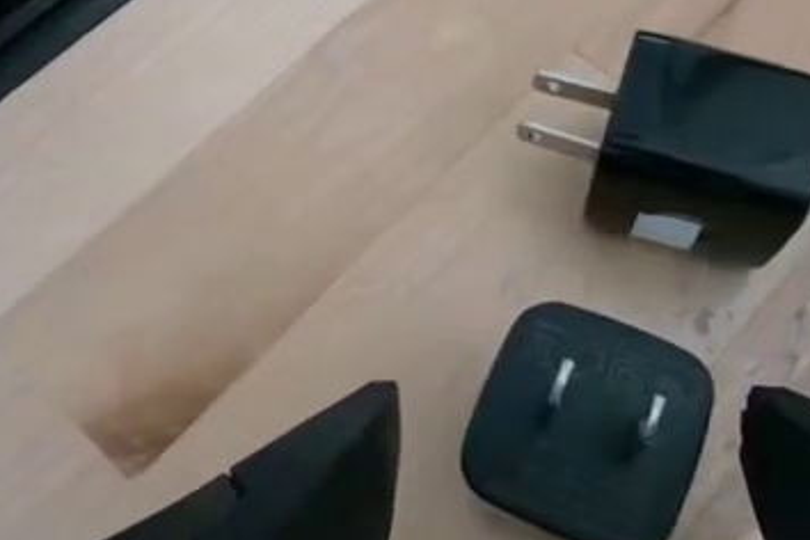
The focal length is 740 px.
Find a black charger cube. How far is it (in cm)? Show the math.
Location: (708, 156)
Endpoints: (649, 236), (697, 45)
Apparent span = √((697 − 649)² + (236 − 45)²) = 197 px
Physical span ≈ 3.6 cm
Depth = focal length × physical span / apparent span = 740 × 3.6 / 197 = 13.5 cm
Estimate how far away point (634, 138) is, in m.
0.129
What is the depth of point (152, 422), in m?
0.145
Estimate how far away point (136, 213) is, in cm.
16.1
